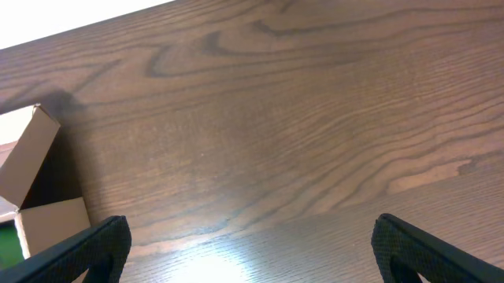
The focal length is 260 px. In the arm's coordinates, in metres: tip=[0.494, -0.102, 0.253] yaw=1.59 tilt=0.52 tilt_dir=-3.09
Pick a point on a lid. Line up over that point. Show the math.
Lid: at (28, 126)
Where the gripper would land: (254, 183)
Gap right in the picture ~ -0.275 m
Gap up in the picture ~ 0.070 m
Picture right, in the arm's axes = (cos(yaw), sin(yaw)) = (cos(1.59), sin(1.59)) = (-0.019, 1.000)
Picture up, in the arm's axes = (-sin(yaw), cos(yaw)) = (-1.000, -0.019)
Move = gap right * picture right + gap up * picture up = -0.275 * (-0.019, 1.000) + 0.070 * (-1.000, -0.019) = (-0.065, -0.276) m
Target = tip + move = (0.494, -0.102) + (-0.065, -0.276) = (0.429, -0.378) m
Distance to move = sqrt((-0.065)**2 + (-0.276)**2) = 0.284 m
Lined up before the move (within 0.02 m)? 0.284 >= 0.02, so no
